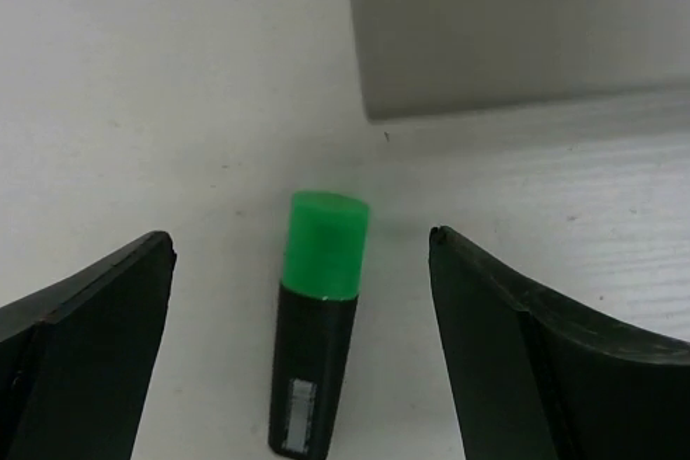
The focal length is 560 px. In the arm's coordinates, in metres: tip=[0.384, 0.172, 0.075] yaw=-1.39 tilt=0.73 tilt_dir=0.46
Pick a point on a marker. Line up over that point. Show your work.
Marker: pixel (327, 222)
Spot straight below the gripper: (328, 211)
Error right in the image ≈ 0.000 m
Error up in the image ≈ -0.003 m
Image right, in the arm's axes = (cos(yaw), sin(yaw)) = (cos(-1.39), sin(-1.39)) = (0.180, -0.984)
Image up, in the arm's axes = (-sin(yaw), cos(yaw)) = (0.984, 0.180)
Move = error right · image right + error up · image up = 0.000 · (0.180, -0.984) + (-0.003) · (0.984, 0.180) = (-0.003, -0.001) m
Goal = tip + move = (0.384, 0.172) + (-0.003, -0.001) = (0.381, 0.171) m
Distance to move = √((-0.003)² + (-0.001)²) = 0.003 m
Already lined up (within 0.02 m)? 0.003 < 0.02, so yes
